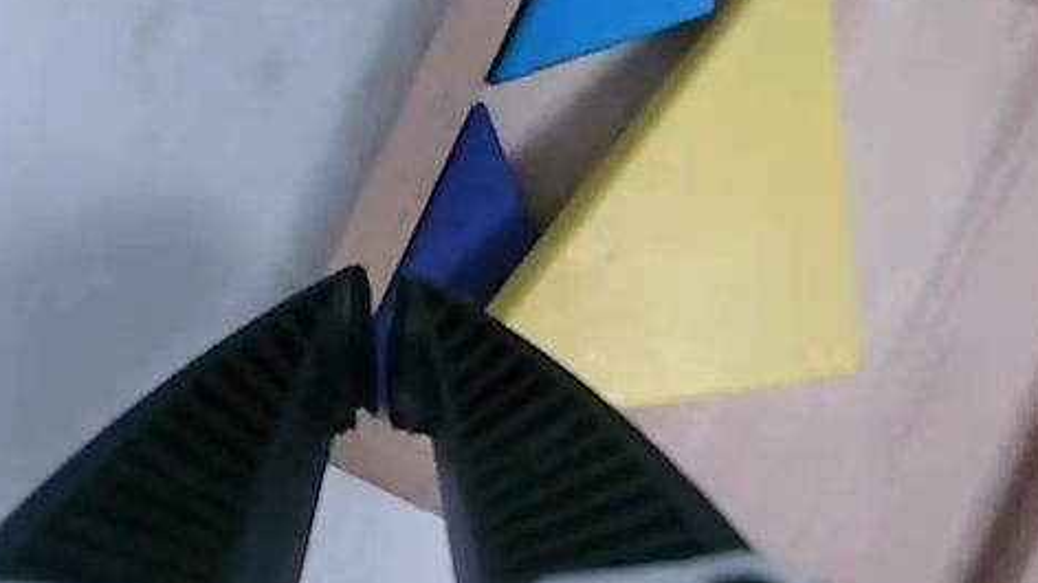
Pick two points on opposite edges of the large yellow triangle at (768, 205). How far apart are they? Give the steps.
Real span ≈ 4.0 cm
Edges: (647, 112), (854, 272)
Span in the image = sqrt((854 - 647)^2 + (272 - 112)^2) = 262 px
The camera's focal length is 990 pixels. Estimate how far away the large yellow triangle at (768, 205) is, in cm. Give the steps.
Depth = focal length * real span / span in the image = 990 * 4.0 / 262 = 15.1 cm
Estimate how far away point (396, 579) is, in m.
0.160
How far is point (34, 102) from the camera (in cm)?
15.8
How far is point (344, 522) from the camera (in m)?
0.160
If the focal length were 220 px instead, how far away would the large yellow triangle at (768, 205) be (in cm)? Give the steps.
Depth = focal length * real span / span in the image = 220 * 4.0 / 262 = 3.4 cm
